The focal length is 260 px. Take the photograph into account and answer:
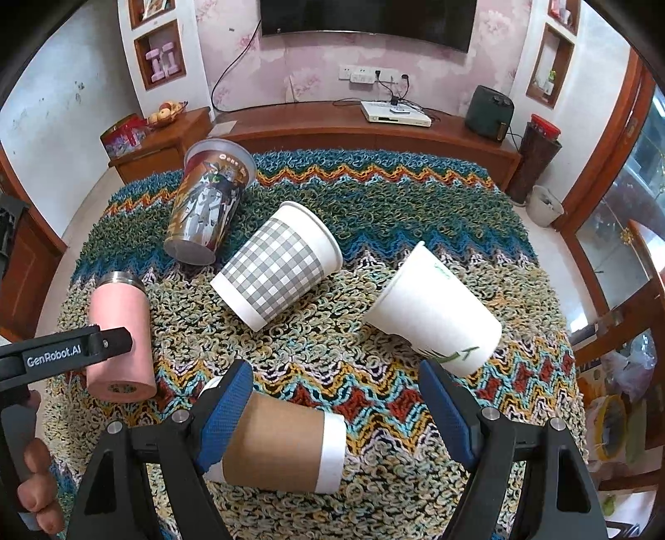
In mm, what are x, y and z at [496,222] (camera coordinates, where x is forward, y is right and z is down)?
(275, 208, -92)

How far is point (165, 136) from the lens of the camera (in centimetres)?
82.0

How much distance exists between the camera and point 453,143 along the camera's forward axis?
1032mm

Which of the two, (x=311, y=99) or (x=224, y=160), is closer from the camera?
(x=224, y=160)

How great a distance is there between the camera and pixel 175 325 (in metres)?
0.205

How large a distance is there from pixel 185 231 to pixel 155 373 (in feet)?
0.427

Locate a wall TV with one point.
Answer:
(368, 18)

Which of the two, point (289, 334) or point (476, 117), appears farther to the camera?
point (476, 117)

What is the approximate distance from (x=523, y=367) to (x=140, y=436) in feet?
0.898

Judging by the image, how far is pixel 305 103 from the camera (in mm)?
1161

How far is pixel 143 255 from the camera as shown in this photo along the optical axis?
0.806 feet

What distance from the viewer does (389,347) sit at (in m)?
0.201

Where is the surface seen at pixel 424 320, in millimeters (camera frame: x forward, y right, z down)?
(153, 55, 18)

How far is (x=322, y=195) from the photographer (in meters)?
0.287

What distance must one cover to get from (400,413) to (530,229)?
166.4cm

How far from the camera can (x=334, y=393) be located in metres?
0.182

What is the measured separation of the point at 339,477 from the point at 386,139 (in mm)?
1260

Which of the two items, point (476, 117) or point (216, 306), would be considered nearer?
point (216, 306)
